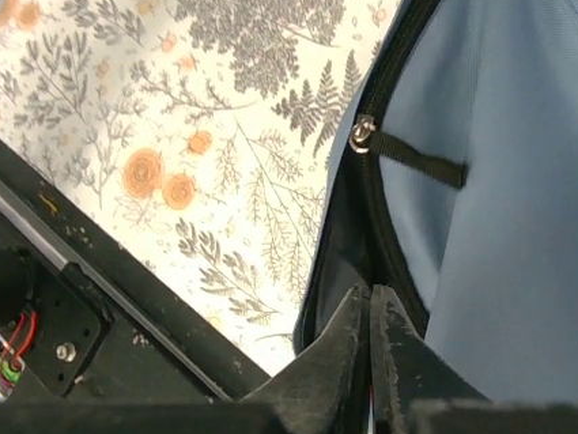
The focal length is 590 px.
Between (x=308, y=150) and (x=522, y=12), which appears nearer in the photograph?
(x=522, y=12)

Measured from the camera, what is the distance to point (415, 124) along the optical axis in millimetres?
272

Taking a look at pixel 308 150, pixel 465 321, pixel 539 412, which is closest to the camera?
pixel 539 412

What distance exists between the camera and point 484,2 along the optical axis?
27.4cm

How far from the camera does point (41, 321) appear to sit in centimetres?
48.7

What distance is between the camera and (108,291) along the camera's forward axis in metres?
0.475

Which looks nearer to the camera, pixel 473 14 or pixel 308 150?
pixel 473 14

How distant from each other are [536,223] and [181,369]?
27.4cm

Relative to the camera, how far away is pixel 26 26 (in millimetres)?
578

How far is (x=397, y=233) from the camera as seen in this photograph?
0.273 meters

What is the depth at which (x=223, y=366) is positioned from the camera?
40.8cm

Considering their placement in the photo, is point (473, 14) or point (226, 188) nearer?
point (473, 14)

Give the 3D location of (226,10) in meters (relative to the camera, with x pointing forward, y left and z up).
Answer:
(0.462, 0.046, 0.158)

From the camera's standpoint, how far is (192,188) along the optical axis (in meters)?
0.448

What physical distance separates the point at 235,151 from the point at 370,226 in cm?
18.3

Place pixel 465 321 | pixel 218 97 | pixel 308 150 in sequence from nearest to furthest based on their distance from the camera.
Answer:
pixel 465 321, pixel 308 150, pixel 218 97

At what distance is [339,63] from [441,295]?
0.205 m

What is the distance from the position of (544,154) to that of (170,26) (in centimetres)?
33.7

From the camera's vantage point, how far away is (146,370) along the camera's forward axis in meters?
0.438

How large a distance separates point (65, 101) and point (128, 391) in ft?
0.828

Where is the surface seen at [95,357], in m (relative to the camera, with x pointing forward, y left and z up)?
(0.464, 0.143, -0.106)

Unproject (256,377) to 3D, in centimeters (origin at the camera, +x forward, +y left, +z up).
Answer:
(39.4, 2.0, -10.6)

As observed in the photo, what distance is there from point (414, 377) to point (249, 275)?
12.86 inches
